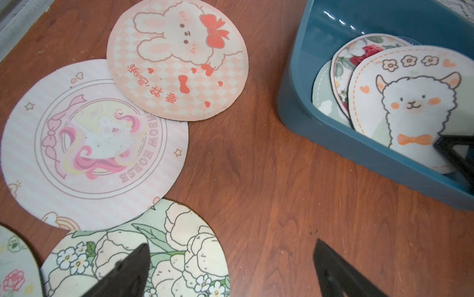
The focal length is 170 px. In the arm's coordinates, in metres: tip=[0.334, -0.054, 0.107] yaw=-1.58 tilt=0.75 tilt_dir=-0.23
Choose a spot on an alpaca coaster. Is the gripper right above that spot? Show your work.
Alpaca coaster: at (410, 102)
Where the gripper would land: (216, 224)
Error right in the picture ≈ 0.280 m
Error up in the picture ≈ 0.153 m
Picture right, in the arm's axes = (cos(yaw), sin(yaw)) = (cos(-1.58), sin(-1.58)) = (-0.009, -1.000)
Picture up, in the arm's axes = (-sin(yaw), cos(yaw)) = (1.000, -0.009)
Move = error right × picture right + error up × picture up = 0.280 × (-0.009, -1.000) + 0.153 × (1.000, -0.009) = (0.150, -0.281) m
Target = tip + move = (0.334, -0.054) + (0.150, -0.281) = (0.484, -0.335) m
Distance to move = √(0.150² + (-0.281)²) = 0.319 m
Lined up (within 0.02 m)? 0.319 ≥ 0.02, so no
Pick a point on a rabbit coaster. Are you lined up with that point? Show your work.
Rabbit coaster: at (177, 59)
Where the gripper would land: (216, 224)
Error right in the picture ≈ -0.056 m
Error up in the picture ≈ 0.187 m
Picture right, in the arm's axes = (cos(yaw), sin(yaw)) = (cos(-1.58), sin(-1.58)) = (-0.009, -1.000)
Picture up, in the arm's axes = (-sin(yaw), cos(yaw)) = (1.000, -0.009)
Move = error right × picture right + error up × picture up = -0.056 × (-0.009, -1.000) + 0.187 × (1.000, -0.009) = (0.188, 0.054) m
Target = tip + move = (0.334, -0.054) + (0.188, 0.054) = (0.522, 0.000) m
Distance to move = √(0.188² + 0.054²) = 0.196 m
Lined up (within 0.02 m)? 0.196 ≥ 0.02, so no
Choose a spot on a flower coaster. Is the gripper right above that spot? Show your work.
Flower coaster: at (185, 252)
Where the gripper would land: (216, 224)
Error right in the picture ≈ -0.033 m
Error up in the picture ≈ -0.025 m
Picture right, in the arm's axes = (cos(yaw), sin(yaw)) = (cos(-1.58), sin(-1.58)) = (-0.009, -1.000)
Picture up, in the arm's axes = (-sin(yaw), cos(yaw)) = (1.000, -0.009)
Move = error right × picture right + error up × picture up = -0.033 × (-0.009, -1.000) + (-0.025) × (1.000, -0.009) = (-0.025, 0.033) m
Target = tip + move = (0.334, -0.054) + (-0.025, 0.033) = (0.309, -0.021) m
Distance to move = √((-0.025)² + 0.033²) = 0.041 m
Lined up (within 0.02 m)? 0.041 ≥ 0.02, so no
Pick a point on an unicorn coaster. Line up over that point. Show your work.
Unicorn coaster: at (95, 144)
Where the gripper would land: (216, 224)
Error right in the picture ≈ -0.132 m
Error up in the picture ≈ 0.078 m
Picture right, in the arm's axes = (cos(yaw), sin(yaw)) = (cos(-1.58), sin(-1.58)) = (-0.009, -1.000)
Picture up, in the arm's axes = (-sin(yaw), cos(yaw)) = (1.000, -0.009)
Move = error right × picture right + error up × picture up = -0.132 × (-0.009, -1.000) + 0.078 × (1.000, -0.009) = (0.079, 0.131) m
Target = tip + move = (0.334, -0.054) + (0.079, 0.131) = (0.413, 0.077) m
Distance to move = √(0.079² + 0.131²) = 0.153 m
Already lined up (within 0.02 m)? 0.153 ≥ 0.02, so no
